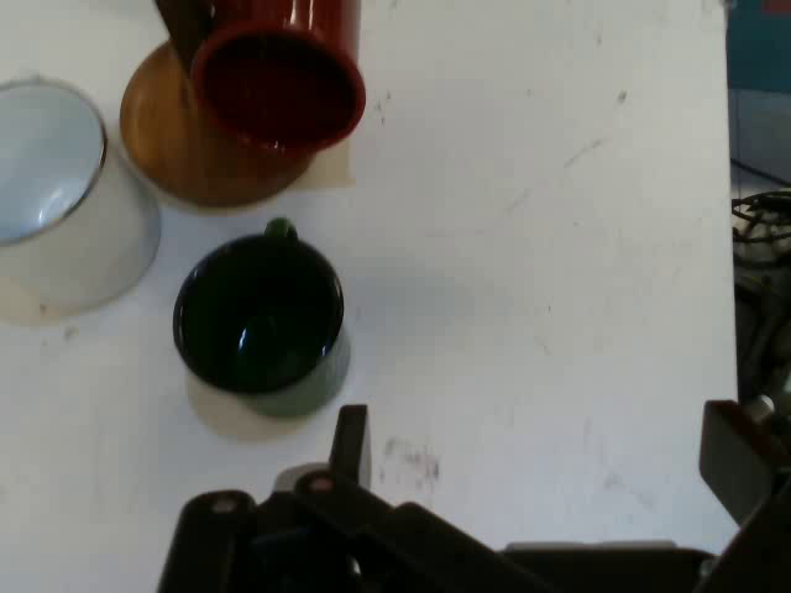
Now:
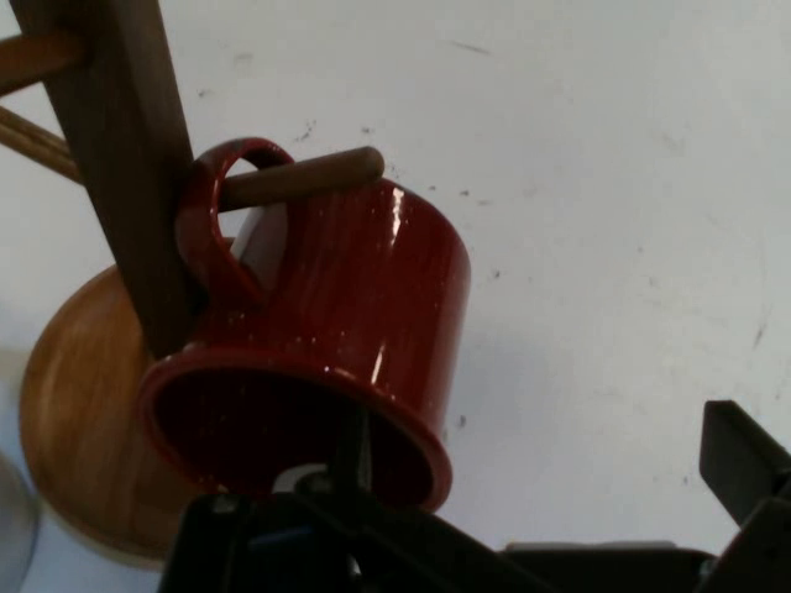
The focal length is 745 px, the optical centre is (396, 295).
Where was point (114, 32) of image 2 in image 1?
out of view
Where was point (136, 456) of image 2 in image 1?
[199, 155]
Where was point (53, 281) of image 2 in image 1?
[113, 80]
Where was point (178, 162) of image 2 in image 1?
out of view
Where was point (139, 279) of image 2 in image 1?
[171, 25]
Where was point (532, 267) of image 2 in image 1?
out of view
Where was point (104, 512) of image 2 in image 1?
[192, 186]
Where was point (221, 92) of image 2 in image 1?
out of view
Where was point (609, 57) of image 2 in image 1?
out of view
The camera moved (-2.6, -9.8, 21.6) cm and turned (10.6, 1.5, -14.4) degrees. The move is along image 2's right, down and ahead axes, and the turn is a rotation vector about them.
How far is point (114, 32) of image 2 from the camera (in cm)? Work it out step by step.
Match in image 1: out of view, so can't triangulate
Estimated depth ≈ 16.2 cm
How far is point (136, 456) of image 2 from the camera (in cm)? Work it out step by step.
Match in image 1: (199, 155)
Lens distortion: small
Corrected for the turn = (199, 155) rotated by (-10.6, -1.5, 14.4) degrees = (206, 247)
Parallax in y = 247 - 456 = -209 px
Pixels from centre = 247 - 295 = -48 px
Depth = (focal length * move down - pixels from centre * move ahead) / parallax = (745 * (-9.8) - (-48) * 21.6) / (-209) = (-7301 - (-1036.8)) / (-209) = -6264.2 / (-209) = 30.0 cm
